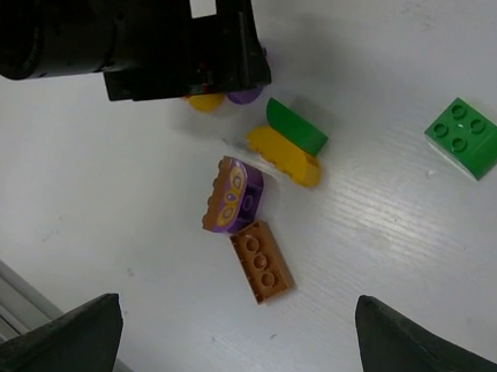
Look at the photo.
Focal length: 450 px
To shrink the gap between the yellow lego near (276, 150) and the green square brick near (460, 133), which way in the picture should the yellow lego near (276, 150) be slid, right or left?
right
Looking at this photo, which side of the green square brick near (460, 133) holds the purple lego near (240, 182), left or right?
left
